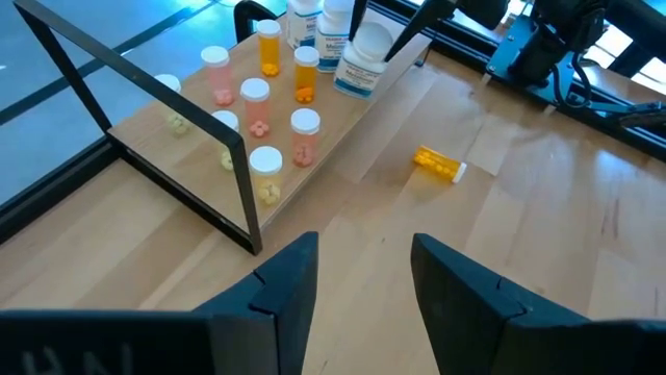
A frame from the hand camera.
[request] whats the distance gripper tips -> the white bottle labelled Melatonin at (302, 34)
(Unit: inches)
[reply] 15.4 inches
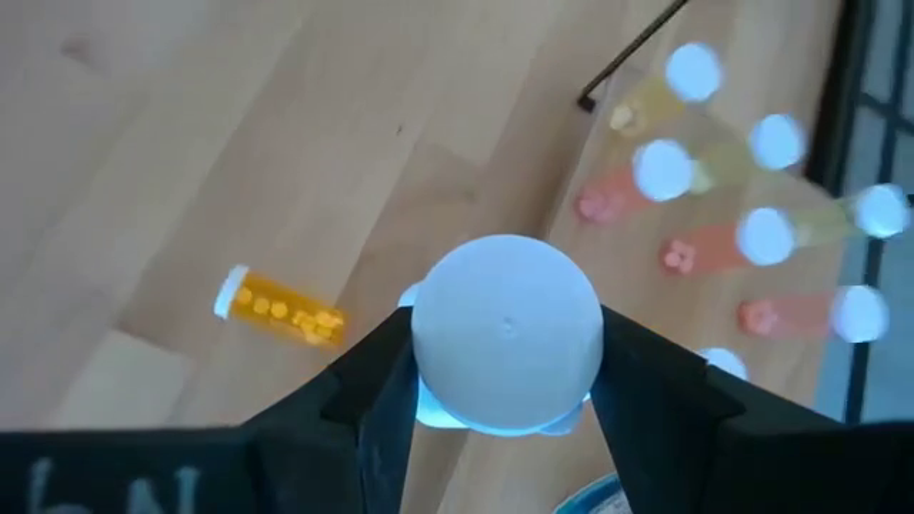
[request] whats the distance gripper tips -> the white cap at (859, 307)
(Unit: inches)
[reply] 8.4 inches
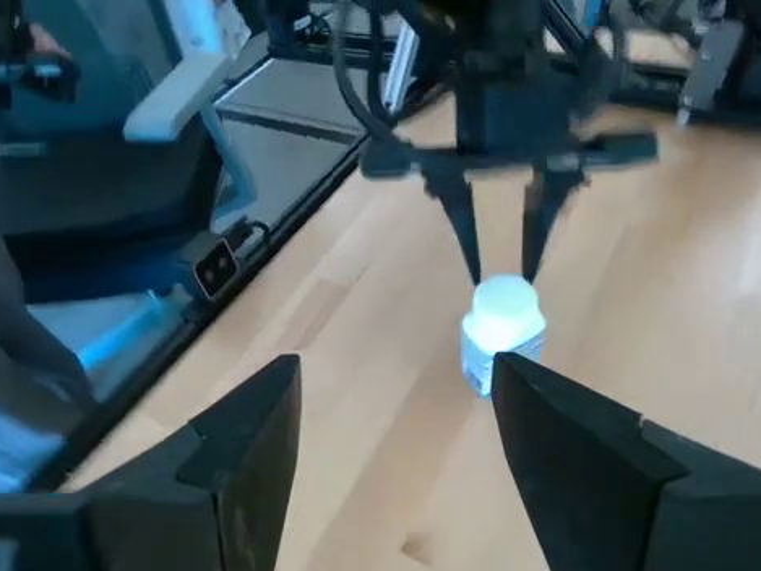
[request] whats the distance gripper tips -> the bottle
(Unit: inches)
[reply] 9.3 inches
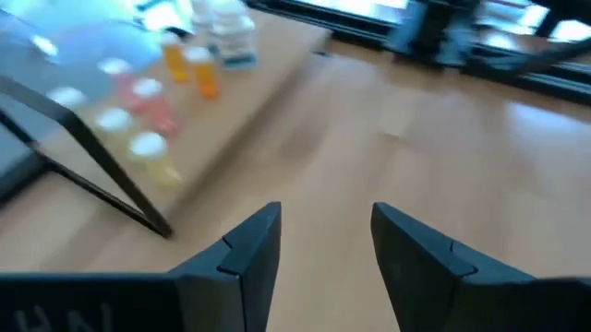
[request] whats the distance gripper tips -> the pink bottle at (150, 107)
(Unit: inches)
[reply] 11.6 inches
